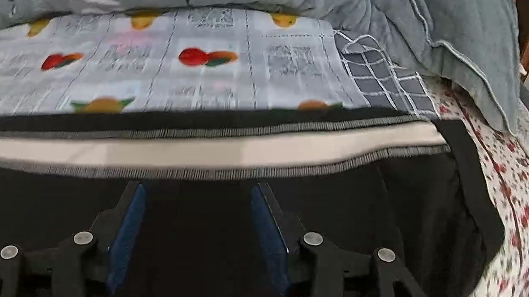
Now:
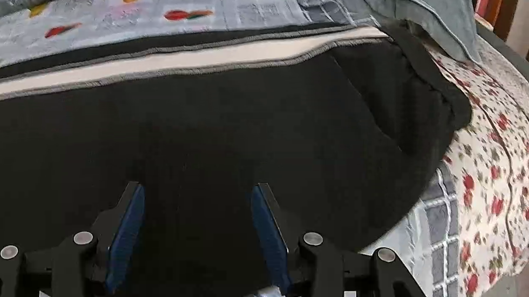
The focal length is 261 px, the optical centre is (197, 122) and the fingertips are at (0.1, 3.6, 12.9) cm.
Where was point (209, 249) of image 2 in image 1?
out of view
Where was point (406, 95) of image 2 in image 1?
[447, 232]
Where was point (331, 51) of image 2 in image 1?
[380, 161]
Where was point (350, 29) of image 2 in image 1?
[404, 124]
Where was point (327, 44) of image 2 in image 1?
[376, 151]
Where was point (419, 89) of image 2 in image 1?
[462, 226]
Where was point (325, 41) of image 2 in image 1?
[374, 144]
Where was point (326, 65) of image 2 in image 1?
[369, 180]
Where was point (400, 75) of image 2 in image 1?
[448, 208]
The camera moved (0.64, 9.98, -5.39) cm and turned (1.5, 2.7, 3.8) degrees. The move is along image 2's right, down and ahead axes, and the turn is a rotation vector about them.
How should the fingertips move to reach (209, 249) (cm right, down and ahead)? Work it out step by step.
Same point in image 1: out of view, so can't triangulate
Depth ~ 14.1 cm
Right of the camera ~ 0.7 cm
Down from the camera ~ 7.5 cm
From the fingertips = (right, down, depth) - fingertips = (0.7, 7.5, 14.1) - (0.1, 3.6, 12.9) = (0.6, 3.9, 1.2) cm
Between the fingers? no
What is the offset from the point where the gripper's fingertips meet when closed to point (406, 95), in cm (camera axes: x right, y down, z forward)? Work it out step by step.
Same point in image 1: (447, 232)
Lens distortion: too large to triangulate
Depth ~ 16.9 cm
Right of the camera ~ 17.9 cm
Down from the camera ~ -2.3 cm
From the fingertips = (right, down, depth) - fingertips = (17.9, -2.3, 16.9) - (0.1, 3.6, 12.9) = (17.8, -5.9, 4.0) cm
Between the fingers? no
